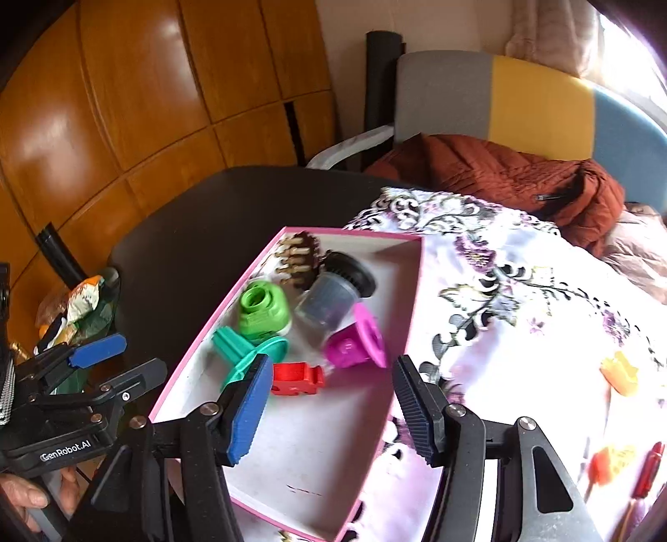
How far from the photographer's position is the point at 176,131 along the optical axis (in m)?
0.65

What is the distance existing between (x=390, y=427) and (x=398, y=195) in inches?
12.88

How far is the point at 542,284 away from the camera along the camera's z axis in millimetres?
233

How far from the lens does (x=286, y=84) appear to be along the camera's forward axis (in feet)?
2.92

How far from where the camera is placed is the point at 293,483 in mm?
151

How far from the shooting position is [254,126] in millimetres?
895

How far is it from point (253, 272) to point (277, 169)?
1.451 ft

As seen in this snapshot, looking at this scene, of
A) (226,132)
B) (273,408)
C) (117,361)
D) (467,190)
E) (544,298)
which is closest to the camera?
(273,408)

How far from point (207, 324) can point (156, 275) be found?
0.831 ft

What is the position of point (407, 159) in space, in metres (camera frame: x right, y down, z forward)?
(0.231, -0.402, 0.684)

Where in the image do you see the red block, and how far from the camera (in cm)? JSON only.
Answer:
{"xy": [296, 377], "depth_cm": 18.1}

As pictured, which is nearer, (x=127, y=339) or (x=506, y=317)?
(x=506, y=317)

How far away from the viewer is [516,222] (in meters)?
0.32

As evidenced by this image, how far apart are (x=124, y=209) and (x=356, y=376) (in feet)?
2.96

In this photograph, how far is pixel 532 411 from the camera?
0.15 metres

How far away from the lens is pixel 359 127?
121.2 cm

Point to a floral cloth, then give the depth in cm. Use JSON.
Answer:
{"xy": [521, 313], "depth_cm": 21.2}

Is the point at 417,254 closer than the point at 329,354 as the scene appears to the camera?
No

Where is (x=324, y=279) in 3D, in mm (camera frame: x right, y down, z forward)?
(-7, -10, 228)
